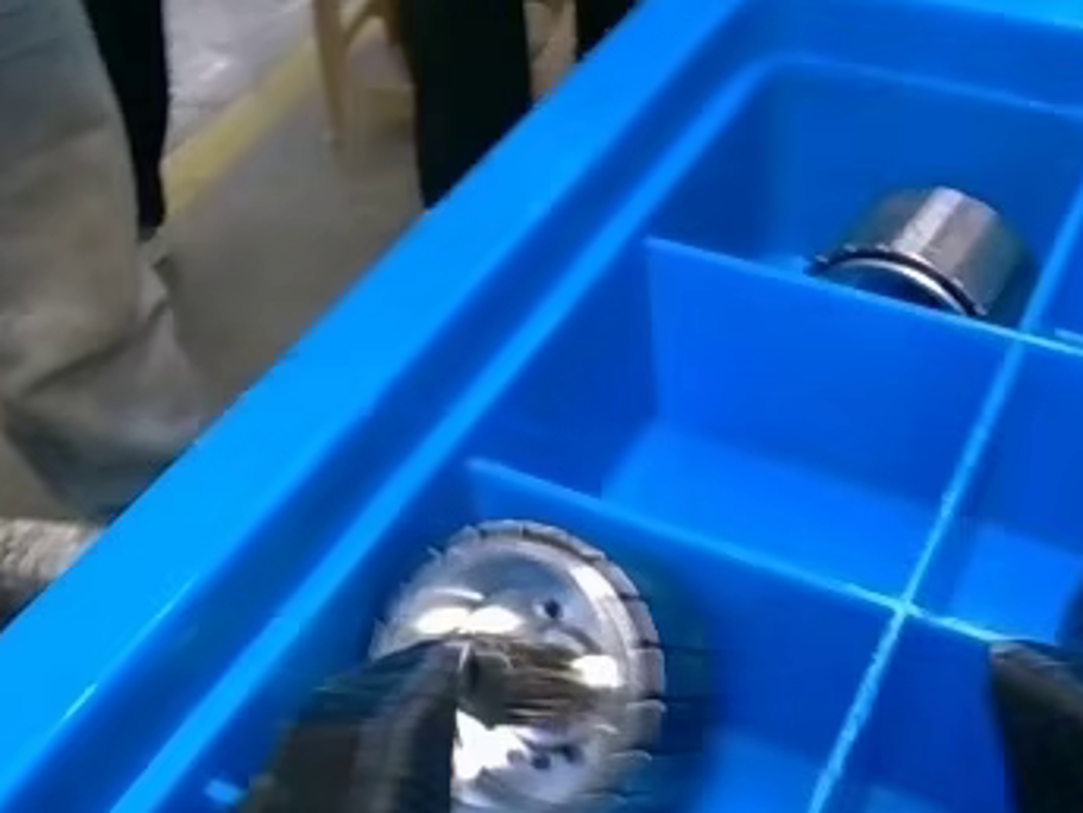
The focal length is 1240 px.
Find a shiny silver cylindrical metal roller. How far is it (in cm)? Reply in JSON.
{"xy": [933, 250], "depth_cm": 17.1}
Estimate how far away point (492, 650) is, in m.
0.134
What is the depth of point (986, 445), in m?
0.153
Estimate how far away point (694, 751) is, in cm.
14.8
